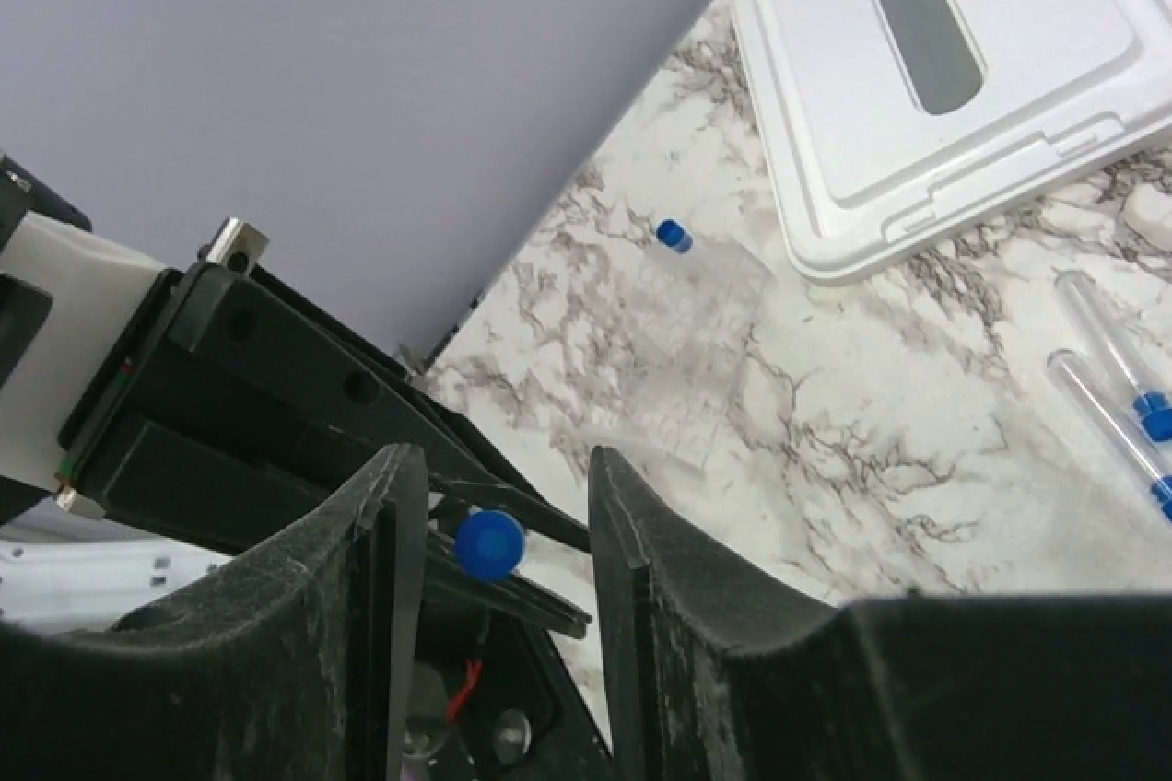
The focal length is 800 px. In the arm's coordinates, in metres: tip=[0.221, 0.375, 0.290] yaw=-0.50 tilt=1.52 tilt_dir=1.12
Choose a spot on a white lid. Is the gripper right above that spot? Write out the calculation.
White lid: at (1053, 26)
Spot straight below the gripper: (995, 706)
Gap right in the picture: about 0.132 m
Gap up in the picture: about 0.290 m
Picture right, in the arm's axes = (cos(yaw), sin(yaw)) = (cos(-0.50), sin(-0.50)) = (0.878, -0.479)
Picture up, in the arm's axes = (-sin(yaw), cos(yaw)) = (0.479, 0.878)
Move = gap right * picture right + gap up * picture up = 0.132 * (0.878, -0.479) + 0.290 * (0.479, 0.878) = (0.255, 0.191) m
Target = tip + move = (0.221, 0.375) + (0.255, 0.191) = (0.476, 0.566) m
Distance to move = sqrt(0.255^2 + 0.191^2) = 0.319 m
Lined up (within 0.02 m)? 0.319 >= 0.02, so no
